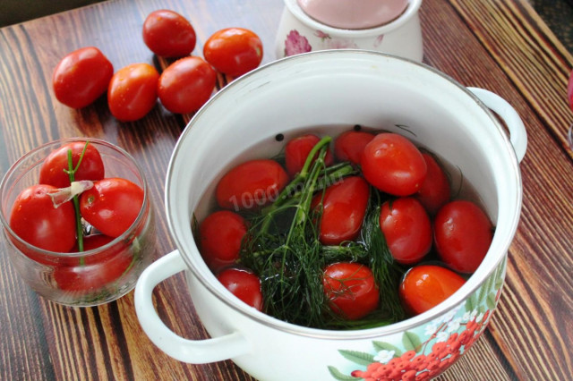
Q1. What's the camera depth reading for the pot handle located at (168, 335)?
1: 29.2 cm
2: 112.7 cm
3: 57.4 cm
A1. 3

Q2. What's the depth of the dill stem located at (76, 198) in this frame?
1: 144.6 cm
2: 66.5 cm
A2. 2

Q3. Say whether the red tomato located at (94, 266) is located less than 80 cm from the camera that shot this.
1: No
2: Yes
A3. 2

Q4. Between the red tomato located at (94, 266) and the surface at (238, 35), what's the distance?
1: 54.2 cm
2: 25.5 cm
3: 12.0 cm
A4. 2

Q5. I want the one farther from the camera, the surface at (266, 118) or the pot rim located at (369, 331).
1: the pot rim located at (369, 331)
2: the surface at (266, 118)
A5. 2

